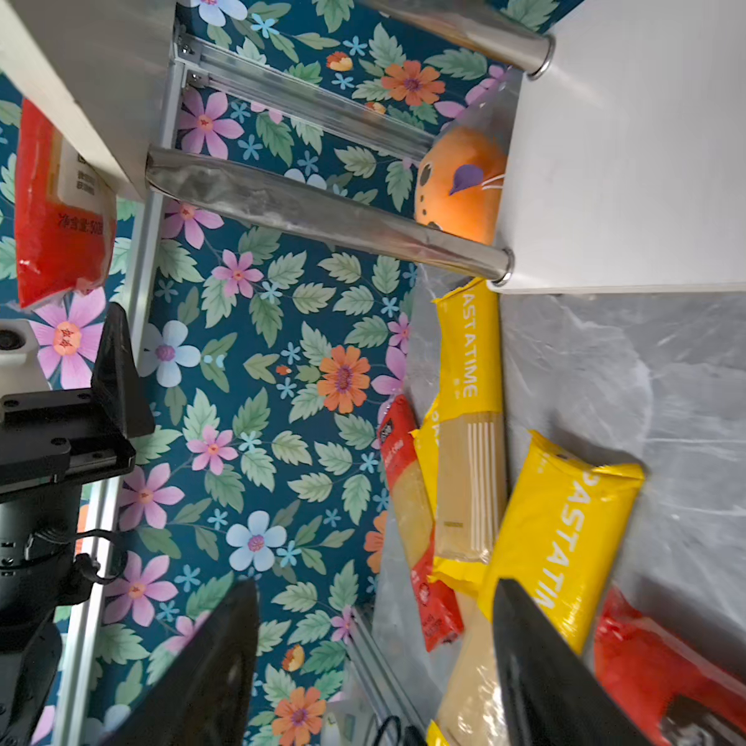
> The red short-pasta bag at (686, 703) would vanish from the frame earliest under a pan in which direction, right or left?
left
> Coming at the red spaghetti pack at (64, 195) from the side nearest the gripper: is that from the left or right in the image?
right
> Taking min over x of the image's centre point and the red spaghetti pack, which would be picked, the centre or the object?
the object
